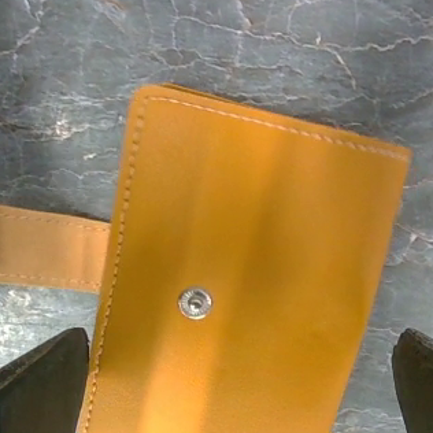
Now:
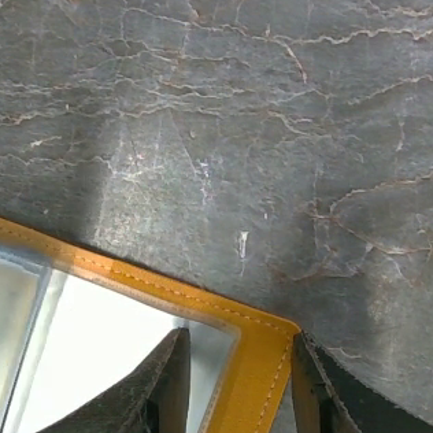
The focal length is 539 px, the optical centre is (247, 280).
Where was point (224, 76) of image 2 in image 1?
[277, 83]
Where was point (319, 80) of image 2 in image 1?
[367, 85]
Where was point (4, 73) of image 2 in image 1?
[50, 85]
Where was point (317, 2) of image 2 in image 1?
[364, 10]
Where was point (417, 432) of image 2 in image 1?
on the gripper
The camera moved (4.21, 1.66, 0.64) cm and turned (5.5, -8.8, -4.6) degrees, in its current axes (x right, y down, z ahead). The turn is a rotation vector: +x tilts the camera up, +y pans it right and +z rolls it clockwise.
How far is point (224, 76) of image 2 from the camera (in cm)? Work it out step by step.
Same point in image 1: (277, 83)
Lens distortion: small
Without the rotation = (277, 83) rotated by (-5.5, 8.8, 4.6) degrees = (373, 142)
Disparity in x = 373 - 224 = 149 px
Pixels from centre = 373 - 247 = 126 px
Depth = (focal length × move right - pixels from centre × move ahead) / disparity = (539 × 4.21 - 126 × 0.64) / 149 = (2269.19 - 80.64) / 149 = 2188.55 / 149 = 14.7 cm
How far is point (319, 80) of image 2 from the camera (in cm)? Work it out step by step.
Same point in image 1: (367, 85)
Lens distortion: small
Without the rotation = (367, 85) rotated by (-5.5, 8.8, 4.6) degrees = (467, 147)
Disparity in x = 467 - 319 = 148 px
Pixels from centre = 467 - 247 = 220 px
Depth = (focal length × move right - pixels from centre × move ahead) / disparity = (539 × 4.21 - 220 × 0.64) / 148 = (2269.19 - 140.8) / 148 = 2128.39 / 148 = 14.4 cm
